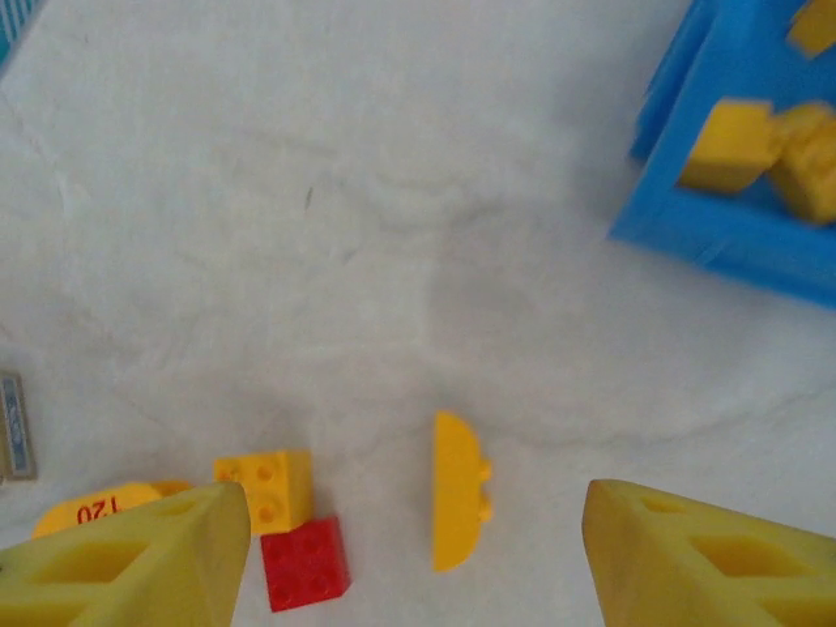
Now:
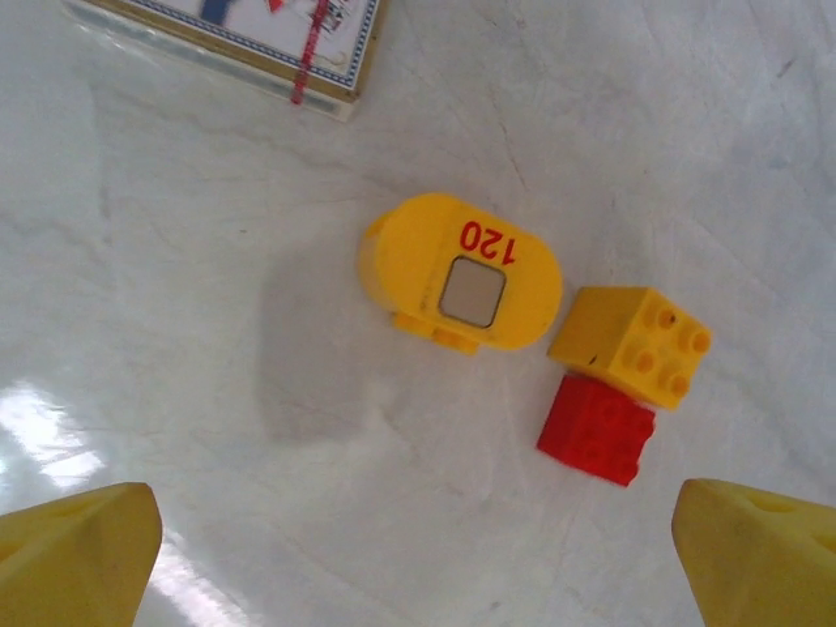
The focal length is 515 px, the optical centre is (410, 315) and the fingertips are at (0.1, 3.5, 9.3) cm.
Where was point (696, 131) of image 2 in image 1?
[268, 290]
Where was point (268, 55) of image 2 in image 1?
out of view
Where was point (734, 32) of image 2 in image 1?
[253, 212]
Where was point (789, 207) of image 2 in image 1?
[382, 272]
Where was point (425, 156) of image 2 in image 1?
[92, 461]
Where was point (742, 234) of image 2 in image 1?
[354, 322]
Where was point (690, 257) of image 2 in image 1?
[322, 371]
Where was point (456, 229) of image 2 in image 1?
[70, 520]
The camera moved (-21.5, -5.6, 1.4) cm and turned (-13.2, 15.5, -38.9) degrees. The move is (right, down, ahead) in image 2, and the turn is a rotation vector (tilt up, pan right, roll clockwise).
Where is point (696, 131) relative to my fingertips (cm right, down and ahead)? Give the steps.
Match in image 1: (268, 290)
Lens distortion: small
Corrected for the turn = (268, 290) rotated by (13.2, -15.5, 38.9) degrees = (200, 14)
Disparity in x = 200 − 696 = -496 px
Pixels from centre = 200 − 410 = -210 px
Depth = (focal length × move right − pixels from centre × move ahead) ÷ disparity = (515 × (-21.5) − (-210) × 1.4) ÷ (-496) = (-11072.5 − (-294)) ÷ (-496) = -10778.5 ÷ (-496) = 21.7 cm
Right of the camera ≈ 12.2 cm
Down from the camera ≈ -7.9 cm
From the fingertips = (right, down, depth) − fingertips = (12.2, -7.9, 21.7) − (0.1, 3.5, 9.3) = (12.1, -11.4, 12.4) cm
Between the fingers? no
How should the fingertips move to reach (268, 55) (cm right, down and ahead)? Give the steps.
Match in image 1: out of view, so can't triangulate
Depth by eye ≈ 15.0 cm
Right of the camera = (x − centre x) × depth ÷ focal length = (268 − 410) × 15.0 ÷ 515 = -4.1 cm
Down from the camera = (y − centre y) × depth ÷ focal length = (55 − 315) × 15.0 ÷ 515 = -7.6 cm
From the fingertips = (right, down, depth) − fingertips = (-4.1, -7.6, 15.0) − (0.1, 3.5, 9.3) = (-4.2, -11.1, 5.7) cm
Between the fingers? no
